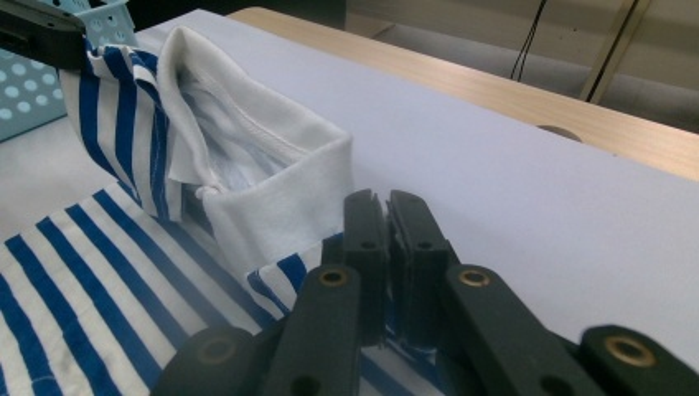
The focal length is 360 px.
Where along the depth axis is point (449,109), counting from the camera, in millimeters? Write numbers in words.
three hundred twenty-eight millimetres
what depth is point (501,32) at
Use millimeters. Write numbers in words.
one thousand two hundred fifty-nine millimetres
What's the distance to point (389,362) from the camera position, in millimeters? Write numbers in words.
one hundred seventy-five millimetres
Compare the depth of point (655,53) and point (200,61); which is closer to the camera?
point (200,61)
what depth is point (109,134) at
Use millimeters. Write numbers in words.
one hundred ninety-seven millimetres
